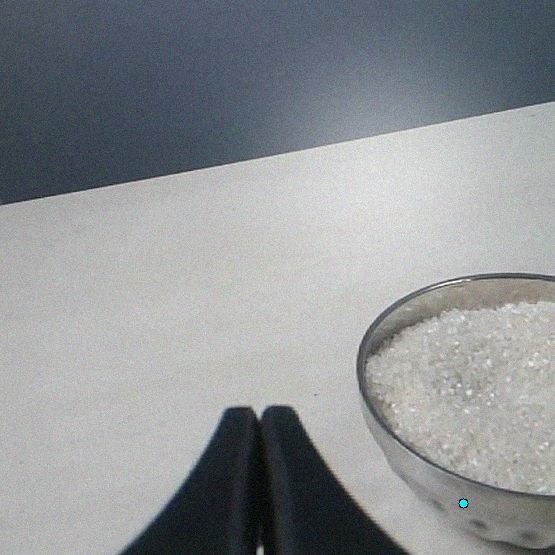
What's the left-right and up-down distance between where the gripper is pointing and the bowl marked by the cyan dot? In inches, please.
right 3.0 / down 3.5
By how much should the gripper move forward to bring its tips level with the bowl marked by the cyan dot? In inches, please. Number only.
3.7
